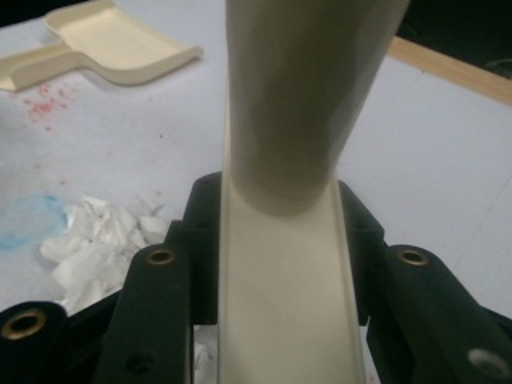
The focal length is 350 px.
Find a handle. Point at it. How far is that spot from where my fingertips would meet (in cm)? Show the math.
Where the fingertips would meet: pixel (266, 212), depth ≈ 11.2 cm
Handle: pixel (16, 71), depth ≈ 32.1 cm
Forward = object depth - fingertip depth = 32.1 - 11.2 = 20.9 cm
Right of the fingertips ≈ -21.6 cm
Down from the fingertips ≈ -11.8 cm
Distance = √(forward² + right² + down²) = √(20.9² + (-21.6)² + (-11.8)²) = 32.3 cm
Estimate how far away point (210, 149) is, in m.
0.285
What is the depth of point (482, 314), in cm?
5.7
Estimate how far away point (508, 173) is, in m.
0.279
